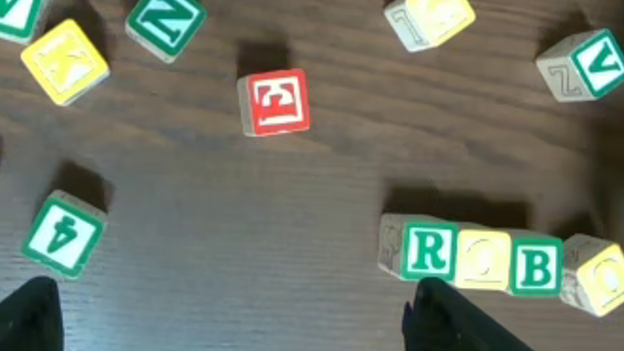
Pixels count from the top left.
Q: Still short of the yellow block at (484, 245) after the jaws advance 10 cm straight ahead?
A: yes
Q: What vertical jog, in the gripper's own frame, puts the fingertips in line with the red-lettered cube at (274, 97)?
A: Go 6.3 cm down.
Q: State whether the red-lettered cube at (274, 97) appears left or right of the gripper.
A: Should be right.
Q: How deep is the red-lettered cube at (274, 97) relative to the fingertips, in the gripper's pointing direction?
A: Roughly 20.3 cm ahead of the tips.
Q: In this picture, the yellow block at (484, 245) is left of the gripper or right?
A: I'm going with right.
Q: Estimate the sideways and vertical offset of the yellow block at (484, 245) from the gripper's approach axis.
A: You'd move 13.2 cm right and 13.8 cm down.
